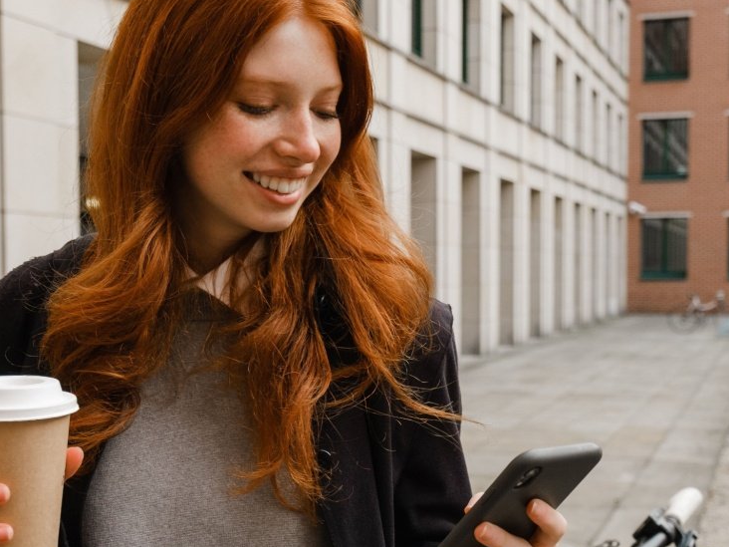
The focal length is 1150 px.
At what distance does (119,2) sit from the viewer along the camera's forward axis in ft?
32.1

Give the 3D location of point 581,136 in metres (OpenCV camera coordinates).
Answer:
(6.24, -3.91, 33.58)

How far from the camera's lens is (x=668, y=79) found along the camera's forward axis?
4176 centimetres

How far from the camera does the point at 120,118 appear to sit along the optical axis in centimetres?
167

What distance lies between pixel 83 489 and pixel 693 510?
1.53 m

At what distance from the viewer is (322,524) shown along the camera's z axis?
5.27ft

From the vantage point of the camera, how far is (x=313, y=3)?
158 cm

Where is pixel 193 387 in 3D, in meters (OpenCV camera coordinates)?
(-0.25, 0.16, 1.65)

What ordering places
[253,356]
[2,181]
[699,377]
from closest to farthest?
[253,356] < [2,181] < [699,377]

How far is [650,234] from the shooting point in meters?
42.1

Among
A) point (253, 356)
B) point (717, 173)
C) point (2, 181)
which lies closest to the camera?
point (253, 356)

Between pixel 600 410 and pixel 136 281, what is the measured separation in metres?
13.5

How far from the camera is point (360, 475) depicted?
1.62 meters

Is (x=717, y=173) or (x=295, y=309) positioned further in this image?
(x=717, y=173)

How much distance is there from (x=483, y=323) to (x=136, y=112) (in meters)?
20.8

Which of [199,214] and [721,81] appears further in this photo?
[721,81]

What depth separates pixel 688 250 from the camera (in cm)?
4080

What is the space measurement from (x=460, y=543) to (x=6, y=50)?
7604 mm

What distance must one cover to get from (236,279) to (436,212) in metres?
18.1

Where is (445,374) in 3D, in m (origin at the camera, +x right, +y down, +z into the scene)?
(0.12, 0.15, 1.71)

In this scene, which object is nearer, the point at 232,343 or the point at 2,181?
the point at 232,343

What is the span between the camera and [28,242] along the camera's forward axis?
861 cm

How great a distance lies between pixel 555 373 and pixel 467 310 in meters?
3.37
